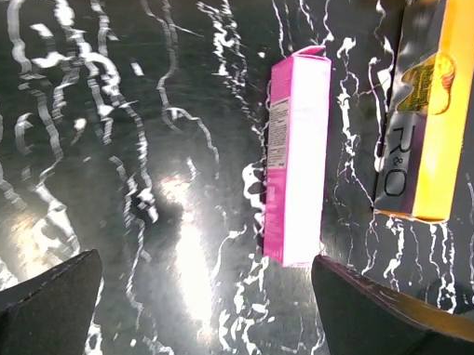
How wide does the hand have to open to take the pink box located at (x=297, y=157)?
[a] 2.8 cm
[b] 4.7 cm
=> [b]
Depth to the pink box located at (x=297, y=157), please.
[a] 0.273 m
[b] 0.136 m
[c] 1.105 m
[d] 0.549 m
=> [a]
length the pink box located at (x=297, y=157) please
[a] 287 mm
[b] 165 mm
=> [b]
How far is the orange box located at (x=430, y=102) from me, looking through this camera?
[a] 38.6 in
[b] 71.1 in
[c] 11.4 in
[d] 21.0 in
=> [c]
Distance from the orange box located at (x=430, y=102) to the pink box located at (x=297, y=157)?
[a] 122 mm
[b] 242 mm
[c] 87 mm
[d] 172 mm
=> [a]
